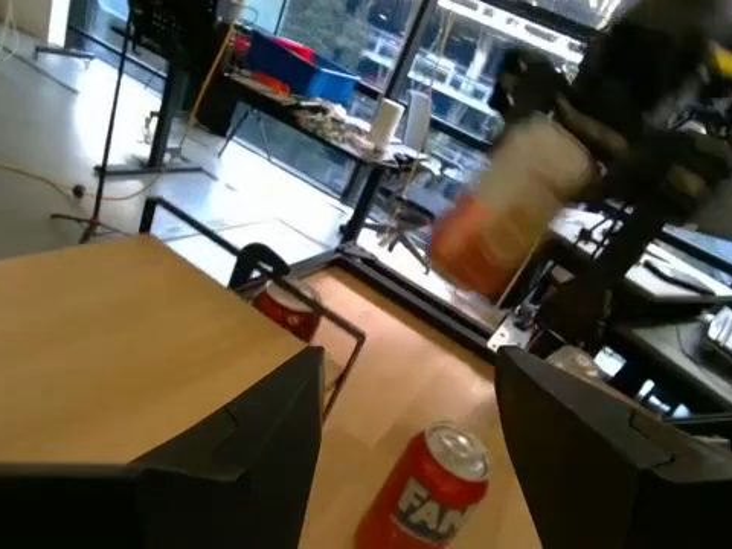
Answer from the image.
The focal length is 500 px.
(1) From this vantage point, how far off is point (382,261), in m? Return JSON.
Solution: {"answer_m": 0.888}
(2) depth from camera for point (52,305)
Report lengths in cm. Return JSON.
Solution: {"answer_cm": 27.7}
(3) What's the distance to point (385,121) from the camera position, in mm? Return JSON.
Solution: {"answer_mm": 2391}
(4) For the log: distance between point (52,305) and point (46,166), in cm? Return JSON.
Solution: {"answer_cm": 276.1}
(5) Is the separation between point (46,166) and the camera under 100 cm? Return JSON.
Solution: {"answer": false}
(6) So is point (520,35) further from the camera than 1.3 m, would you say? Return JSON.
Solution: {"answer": true}
